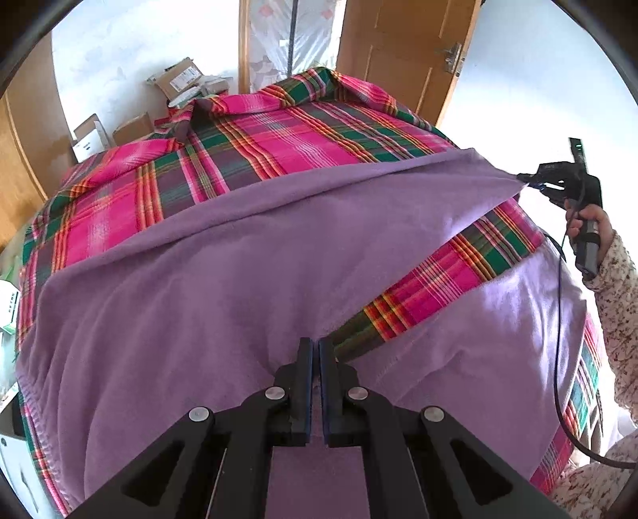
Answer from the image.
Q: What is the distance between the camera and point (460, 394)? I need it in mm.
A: That's 138 mm.
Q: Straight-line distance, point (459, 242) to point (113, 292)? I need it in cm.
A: Close to 32 cm.
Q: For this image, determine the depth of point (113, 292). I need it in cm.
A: About 14 cm.
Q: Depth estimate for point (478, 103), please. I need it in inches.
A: 33 in, roughly.
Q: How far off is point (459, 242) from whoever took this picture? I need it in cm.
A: 23 cm, roughly.
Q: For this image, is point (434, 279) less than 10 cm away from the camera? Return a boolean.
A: False
